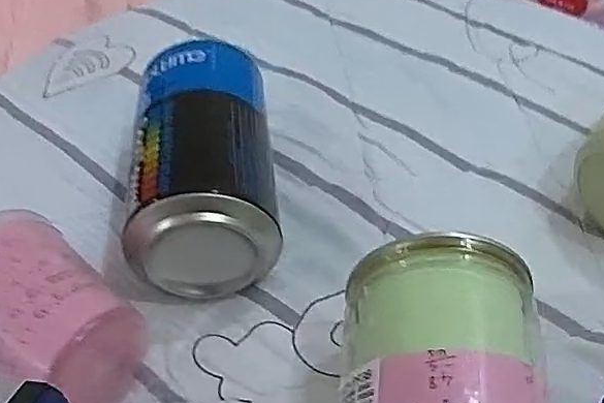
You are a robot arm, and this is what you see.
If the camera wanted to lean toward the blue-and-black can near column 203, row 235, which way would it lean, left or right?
Left.
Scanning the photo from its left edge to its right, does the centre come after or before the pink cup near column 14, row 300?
After.
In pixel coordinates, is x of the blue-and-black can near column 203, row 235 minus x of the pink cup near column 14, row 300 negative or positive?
Positive.
